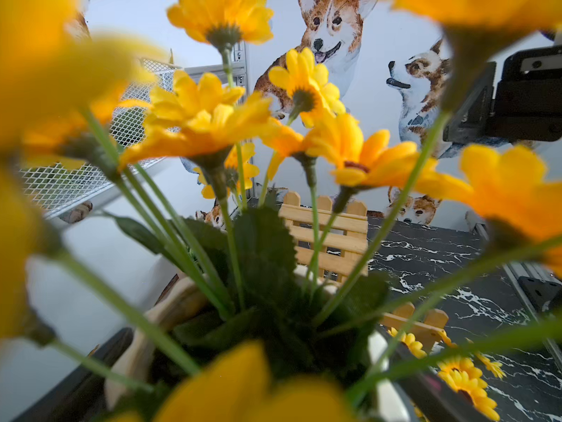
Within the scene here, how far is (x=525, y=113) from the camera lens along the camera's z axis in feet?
0.762

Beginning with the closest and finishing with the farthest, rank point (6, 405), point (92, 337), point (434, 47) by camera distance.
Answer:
point (6, 405) → point (92, 337) → point (434, 47)

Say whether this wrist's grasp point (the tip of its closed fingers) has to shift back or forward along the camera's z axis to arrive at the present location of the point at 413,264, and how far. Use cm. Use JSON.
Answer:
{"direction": "forward", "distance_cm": 53.9}

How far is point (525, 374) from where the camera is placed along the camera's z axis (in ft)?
1.433

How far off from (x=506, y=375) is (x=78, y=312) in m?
0.698

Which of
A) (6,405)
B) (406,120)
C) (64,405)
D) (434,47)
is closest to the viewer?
(64,405)

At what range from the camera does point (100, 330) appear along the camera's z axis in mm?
393

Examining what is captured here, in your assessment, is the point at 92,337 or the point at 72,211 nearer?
the point at 72,211

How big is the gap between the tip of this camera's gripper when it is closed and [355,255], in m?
0.163

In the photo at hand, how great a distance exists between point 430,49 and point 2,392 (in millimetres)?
995

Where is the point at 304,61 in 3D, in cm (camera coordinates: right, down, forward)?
(0.9, -6.1, 10.4)

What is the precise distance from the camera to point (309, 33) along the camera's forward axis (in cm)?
65.9

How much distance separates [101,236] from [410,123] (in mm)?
790

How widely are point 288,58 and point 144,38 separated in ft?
1.457

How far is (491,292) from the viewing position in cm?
57.1

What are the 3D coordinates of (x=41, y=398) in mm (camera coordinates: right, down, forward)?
(-61, 45, 54)

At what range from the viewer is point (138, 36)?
1.259ft

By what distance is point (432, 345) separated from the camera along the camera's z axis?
1.100 ft

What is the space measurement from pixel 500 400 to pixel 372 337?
1.595ft

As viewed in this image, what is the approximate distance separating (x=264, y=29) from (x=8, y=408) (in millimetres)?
507

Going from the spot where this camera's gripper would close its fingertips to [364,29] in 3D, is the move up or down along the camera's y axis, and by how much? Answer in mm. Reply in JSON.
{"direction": "up", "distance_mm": 487}

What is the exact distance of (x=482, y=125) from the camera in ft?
0.806

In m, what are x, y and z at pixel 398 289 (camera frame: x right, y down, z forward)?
(0.257, 0.164, 0.569)

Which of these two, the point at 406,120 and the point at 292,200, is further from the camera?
the point at 406,120

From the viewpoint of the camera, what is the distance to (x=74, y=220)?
12.79 inches

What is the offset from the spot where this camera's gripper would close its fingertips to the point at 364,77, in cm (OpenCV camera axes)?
(23.6, -39.5, 58.4)

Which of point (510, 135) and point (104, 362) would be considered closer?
point (104, 362)
